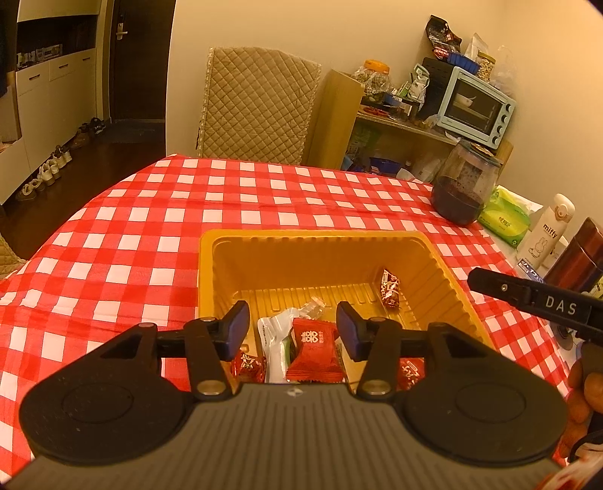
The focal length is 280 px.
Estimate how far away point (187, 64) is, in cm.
101.3
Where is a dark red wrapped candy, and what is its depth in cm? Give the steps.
Location: (389, 288)
Opposite edges: (389, 271), (389, 308)
Apparent size = 308 − 271 = 37 px
Real size ≈ 4.5 cm
Distance from the camera = focal length × real size / apparent size = 280 × 4.5 / 37 = 34.1 cm
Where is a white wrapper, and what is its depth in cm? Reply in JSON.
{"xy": [277, 332], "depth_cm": 24.8}
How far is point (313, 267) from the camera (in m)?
0.313
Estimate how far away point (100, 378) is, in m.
0.053
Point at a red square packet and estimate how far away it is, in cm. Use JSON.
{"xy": [313, 349], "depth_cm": 21.0}
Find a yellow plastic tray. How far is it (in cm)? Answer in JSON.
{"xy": [313, 236], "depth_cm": 29.5}
